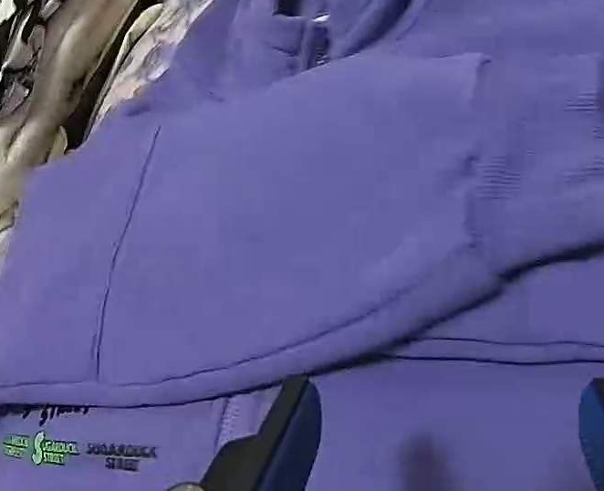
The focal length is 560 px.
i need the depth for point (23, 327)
approx. 319 millimeters

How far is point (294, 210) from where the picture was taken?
approx. 243 millimeters

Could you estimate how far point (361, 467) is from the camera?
approx. 172 millimeters

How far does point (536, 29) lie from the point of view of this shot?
approx. 222 millimeters

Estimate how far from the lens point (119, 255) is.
approx. 295 millimeters

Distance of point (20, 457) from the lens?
approx. 271 millimeters

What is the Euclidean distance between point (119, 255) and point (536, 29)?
approx. 239 millimeters

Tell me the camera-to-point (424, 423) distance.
approx. 169 millimeters

